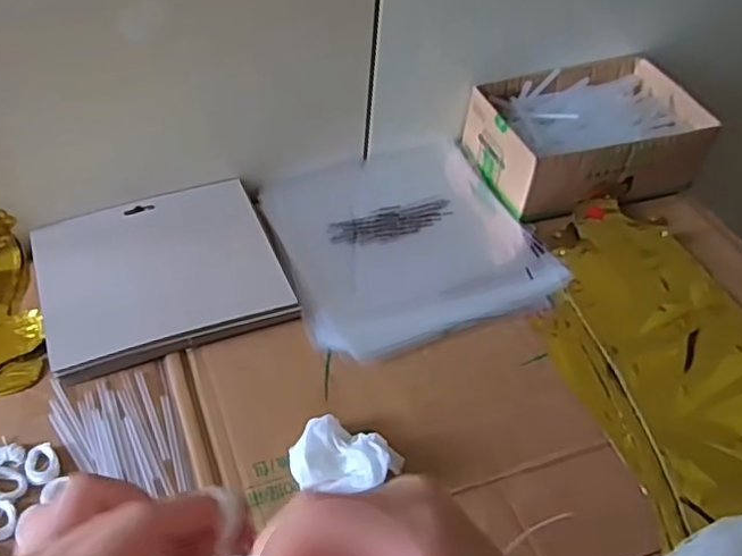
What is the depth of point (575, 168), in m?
0.585
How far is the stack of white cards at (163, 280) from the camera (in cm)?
55.6
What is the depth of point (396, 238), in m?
0.586
